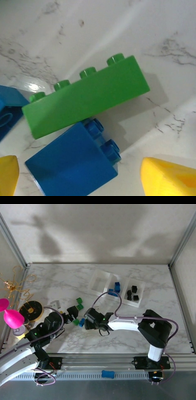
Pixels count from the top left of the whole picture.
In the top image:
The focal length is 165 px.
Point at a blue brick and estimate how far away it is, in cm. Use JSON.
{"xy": [72, 163], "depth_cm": 8.3}
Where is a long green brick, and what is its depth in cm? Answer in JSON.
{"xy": [87, 98], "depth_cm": 8.2}
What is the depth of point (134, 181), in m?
0.105
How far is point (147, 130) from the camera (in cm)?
10.5
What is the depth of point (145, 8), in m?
0.107
